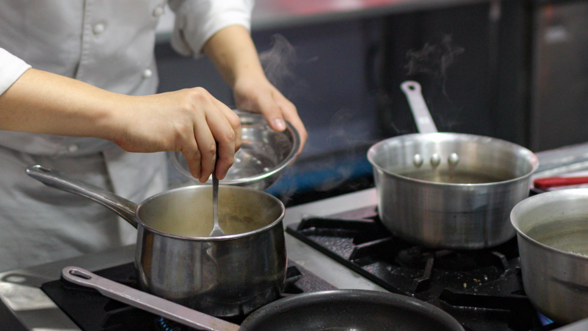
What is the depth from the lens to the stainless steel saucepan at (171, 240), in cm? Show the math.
Edge pixels: (28, 174), (282, 202)
Physical span parallel to the image plane ≈ 32.3 cm
Apparent span = √((282 - 28)² + (202 - 174)²) = 256 px
Focal length ≈ 1370 px
Distance from the camera = focal length · physical span / apparent span = 1370 · 32.3 / 256 = 172.9 cm
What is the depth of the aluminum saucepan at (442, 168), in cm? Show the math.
Edge pixels: (367, 156), (515, 232)
Physical span parallel to the image plane ≈ 23.6 cm
Apparent span = √((515 - 367)² + (232 - 156)²) = 166 px
Distance from the camera = focal length · physical span / apparent span = 1370 · 23.6 / 166 = 194.8 cm
